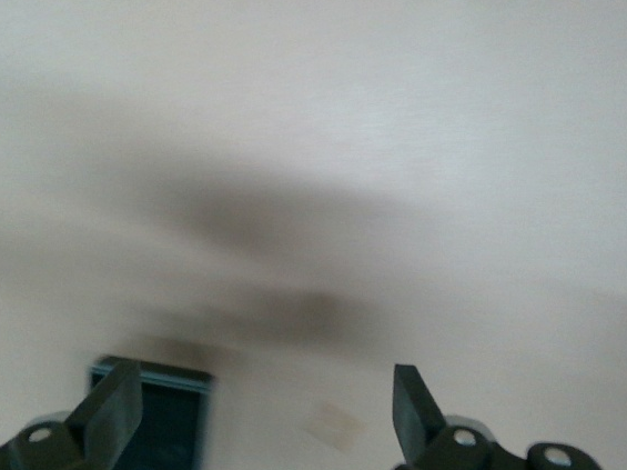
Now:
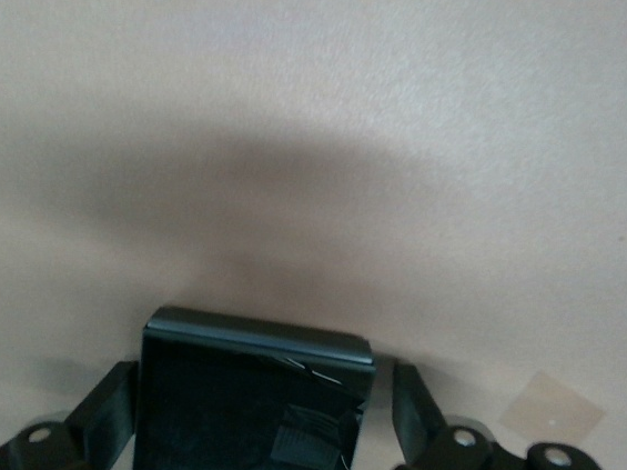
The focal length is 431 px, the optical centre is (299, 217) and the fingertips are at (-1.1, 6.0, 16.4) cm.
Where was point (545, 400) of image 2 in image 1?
[326, 416]
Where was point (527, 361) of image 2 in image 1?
[314, 394]
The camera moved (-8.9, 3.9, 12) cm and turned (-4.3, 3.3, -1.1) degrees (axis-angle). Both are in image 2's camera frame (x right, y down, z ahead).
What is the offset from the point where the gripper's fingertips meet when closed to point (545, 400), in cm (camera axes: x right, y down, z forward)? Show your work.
Same point in image 1: (326, 416)
Lens distortion: small
Without the rotation = (326, 416) rotated by (4.3, -3.3, 1.1) degrees = (297, 378)
Disparity in x = 297 - 545 = -248 px
Pixels from centre = 297 - 299 = -2 px
Depth = (focal length · move right - pixels from centre · move ahead) / disparity = (431 · (-8.9) - (-2) · 12) / (-248) = (-3835.9 - (-24)) / (-248) = -3811.9 / (-248) = 15.4 cm
Right of the camera = (x - centre x) · depth / focal length = (545 - 299) · 15.4 / 431 = 8.8 cm
Down from the camera = (y - centre y) · depth / focal length = (400 - 217) · 15.4 / 431 = 6.5 cm
Offset = (right, down, depth) - fingertips = (8.8, 6.5, 15.4) - (-1.1, 6.0, 16.4) = (9.9, 0.5, -1.0) cm
If I closed now, would that point be between the fingertips? no
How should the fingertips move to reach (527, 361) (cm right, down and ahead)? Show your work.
Same point in image 1: (314, 394)
Lens distortion: small
Without the rotation = (314, 394) rotated by (4.3, -3.3, 1.1) degrees = (286, 357)
Disparity in x = 286 - 527 = -241 px
Pixels from centre = 286 - 299 = -13 px
Depth = (focal length · move right - pixels from centre · move ahead) / disparity = (431 · (-8.9) - (-13) · 12) / (-241) = (-3835.9 - (-156)) / (-241) = -3679.9 / (-241) = 15.3 cm
Right of the camera = (x - centre x) · depth / focal length = (527 - 299) · 15.3 / 431 = 8.1 cm
Down from the camera = (y - centre y) · depth / focal length = (361 - 217) · 15.3 / 431 = 5.1 cm
Offset = (right, down, depth) - fingertips = (8.1, 5.1, 15.3) - (-1.1, 6.0, 16.4) = (9.2, -0.9, -1.1) cm
If I closed now, would that point be between the fingertips? no
